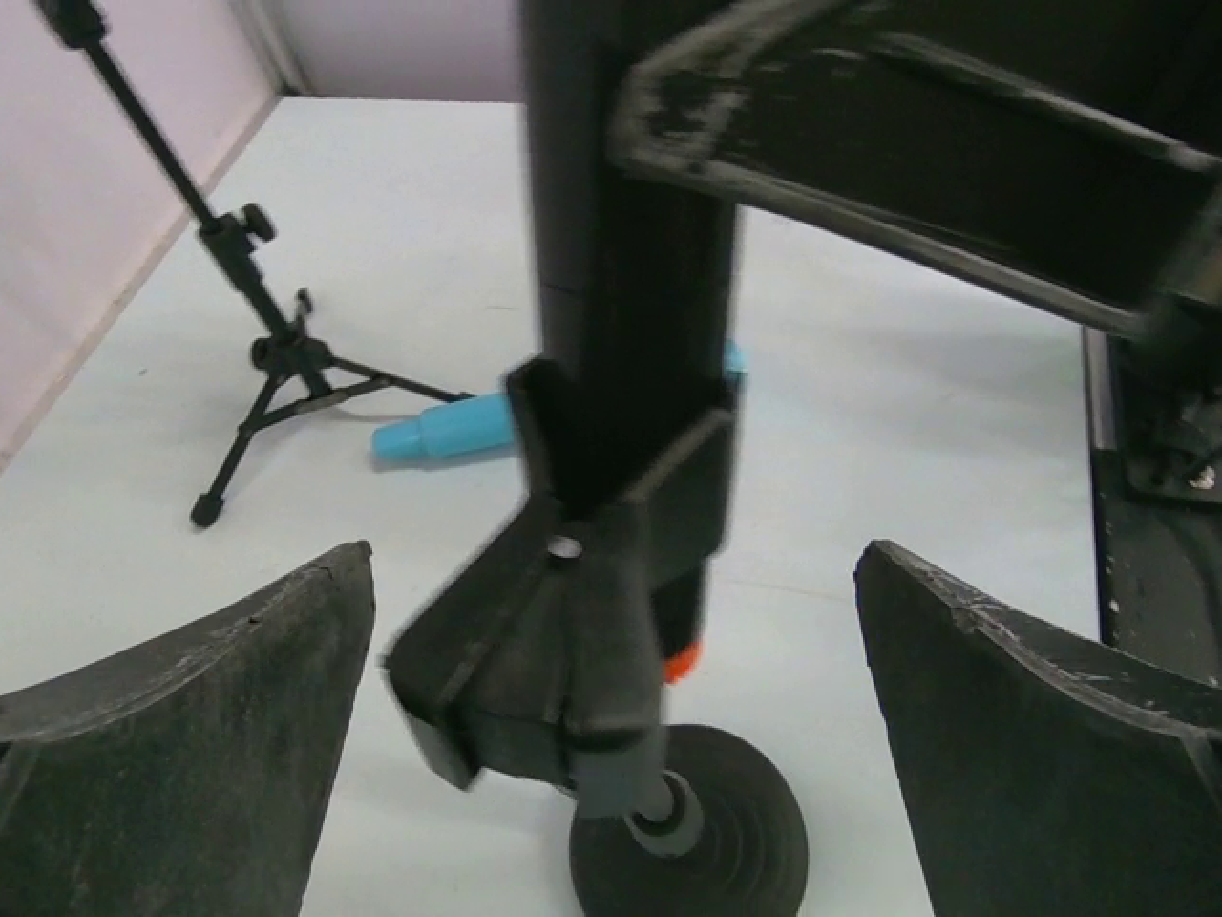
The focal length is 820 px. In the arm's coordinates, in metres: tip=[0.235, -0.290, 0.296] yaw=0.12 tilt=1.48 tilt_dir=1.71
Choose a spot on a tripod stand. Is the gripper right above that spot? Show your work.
Tripod stand: at (293, 354)
Going straight down, the gripper lands at: (614, 564)
Error right in the image ≈ -0.237 m
Error up in the image ≈ 0.273 m
Image right, in the arm's axes = (cos(yaw), sin(yaw)) = (cos(0.12), sin(0.12)) = (0.993, 0.120)
Image up, in the arm's axes = (-sin(yaw), cos(yaw)) = (-0.120, 0.993)
Move = error right * image right + error up * image up = -0.237 * (0.993, 0.120) + 0.273 * (-0.120, 0.993) = (-0.268, 0.243) m
New position = tip + move = (0.235, -0.290) + (-0.268, 0.243) = (-0.033, -0.047) m
Distance to move = sqrt((-0.268)^2 + 0.243^2) = 0.362 m
Lined up (within 0.02 m)? 0.362 >= 0.02, so no
